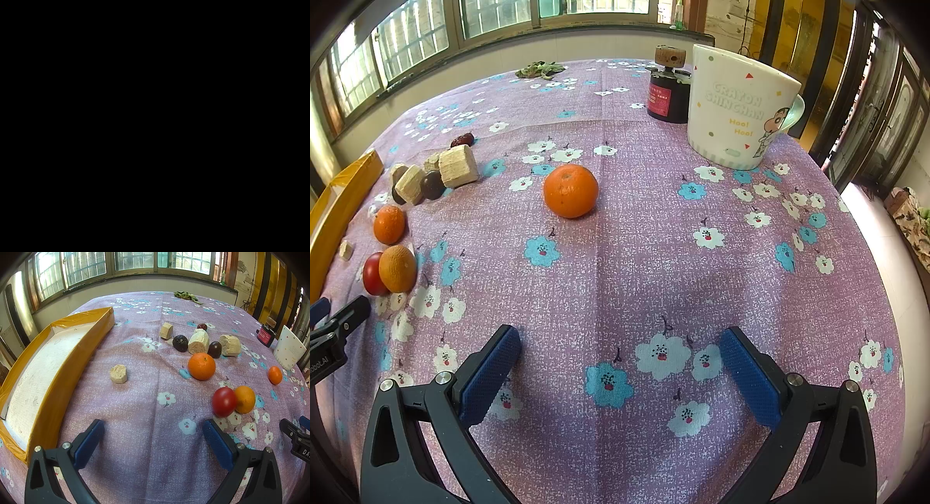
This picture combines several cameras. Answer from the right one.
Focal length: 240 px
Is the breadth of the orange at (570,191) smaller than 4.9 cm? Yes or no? yes
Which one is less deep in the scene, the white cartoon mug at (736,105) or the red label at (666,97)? the white cartoon mug
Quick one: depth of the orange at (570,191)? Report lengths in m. 0.134 m
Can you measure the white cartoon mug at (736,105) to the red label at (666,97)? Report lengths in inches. 4.0 in
